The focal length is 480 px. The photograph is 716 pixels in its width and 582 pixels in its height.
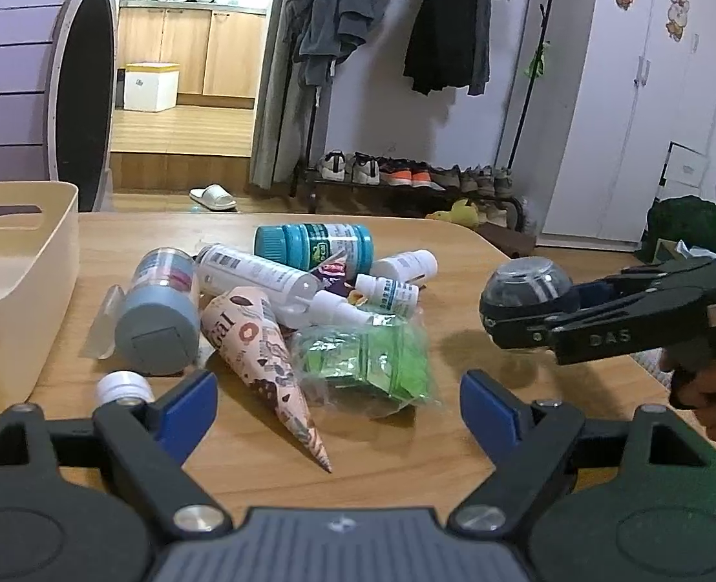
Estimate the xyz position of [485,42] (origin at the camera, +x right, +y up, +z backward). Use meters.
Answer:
(0.499, 0.945, -1.630)

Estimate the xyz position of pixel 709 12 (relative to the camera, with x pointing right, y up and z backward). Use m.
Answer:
(1.949, 1.472, -1.768)

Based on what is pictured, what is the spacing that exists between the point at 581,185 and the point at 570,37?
2.252 ft

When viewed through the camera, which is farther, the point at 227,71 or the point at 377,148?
the point at 227,71

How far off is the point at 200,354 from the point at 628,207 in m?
2.48

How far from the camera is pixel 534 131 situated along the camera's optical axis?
2.09m

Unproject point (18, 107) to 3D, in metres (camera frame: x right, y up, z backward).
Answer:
(-0.714, 0.377, -0.775)

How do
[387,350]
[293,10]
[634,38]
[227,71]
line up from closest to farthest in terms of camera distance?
1. [387,350]
2. [293,10]
3. [634,38]
4. [227,71]

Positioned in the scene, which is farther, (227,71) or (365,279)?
(227,71)

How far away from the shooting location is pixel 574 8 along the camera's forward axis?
172.4cm

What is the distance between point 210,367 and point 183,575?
0.793 ft

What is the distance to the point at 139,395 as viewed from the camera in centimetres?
20.8

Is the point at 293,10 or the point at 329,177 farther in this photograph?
the point at 329,177

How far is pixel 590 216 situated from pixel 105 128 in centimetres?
216.0

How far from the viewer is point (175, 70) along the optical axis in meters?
2.91

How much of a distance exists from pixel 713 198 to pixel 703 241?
4.871ft

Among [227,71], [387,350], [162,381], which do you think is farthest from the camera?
[227,71]

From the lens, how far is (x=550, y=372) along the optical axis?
1.095 ft

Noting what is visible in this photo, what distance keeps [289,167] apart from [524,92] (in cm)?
118.8

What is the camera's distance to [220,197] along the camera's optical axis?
6.149 ft

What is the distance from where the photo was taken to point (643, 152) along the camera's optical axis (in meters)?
2.06

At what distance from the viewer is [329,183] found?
191.8 centimetres

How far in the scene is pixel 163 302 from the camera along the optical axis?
244mm
